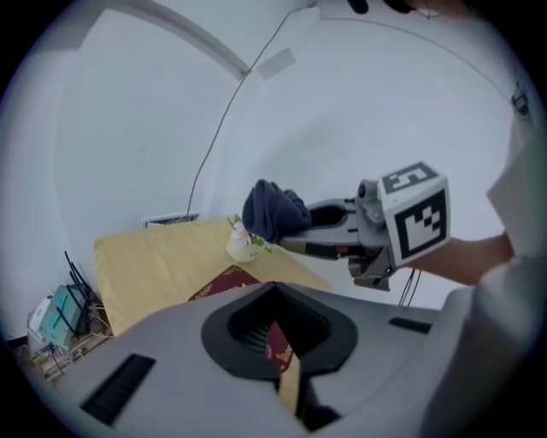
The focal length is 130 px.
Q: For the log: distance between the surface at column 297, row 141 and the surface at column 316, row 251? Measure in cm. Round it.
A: They're about 52cm apart.
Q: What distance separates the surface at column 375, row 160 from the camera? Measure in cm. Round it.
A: Around 38cm.
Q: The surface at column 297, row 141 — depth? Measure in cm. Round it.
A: 50cm.
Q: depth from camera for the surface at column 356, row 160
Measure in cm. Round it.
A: Around 41cm.
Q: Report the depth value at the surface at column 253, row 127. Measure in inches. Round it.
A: Approximately 23in.
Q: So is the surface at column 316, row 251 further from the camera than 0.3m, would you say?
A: no
